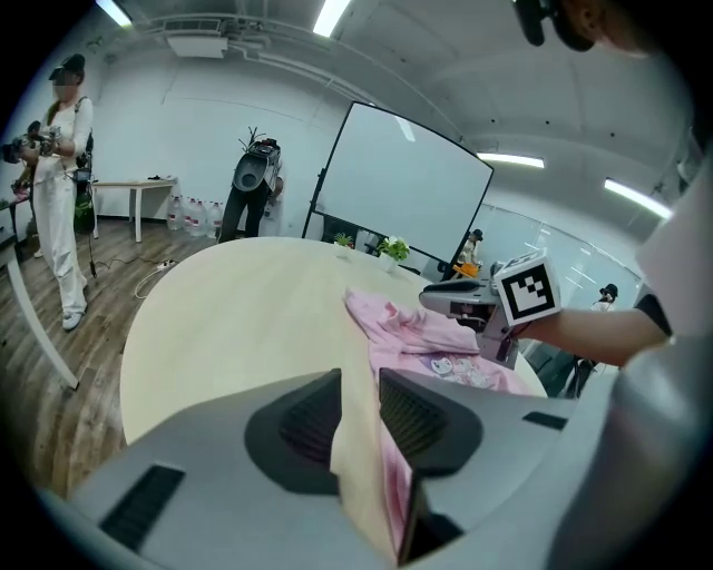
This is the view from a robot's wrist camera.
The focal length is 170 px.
The estimated depth of pixel (x=406, y=324) from the camera is 11 inches.
Measured from the camera, pixel (x=333, y=231) is 64 inches away.
The estimated depth of pixel (x=292, y=204) from the camera is 102 inches.
Checking pixel (x=217, y=275) against pixel (x=252, y=322), the farther from the camera turns out to be pixel (x=217, y=275).
Pixel (x=303, y=311) lies at roughly 11 inches from the camera.
Measured from the camera, pixel (x=392, y=198) is 44 inches away.
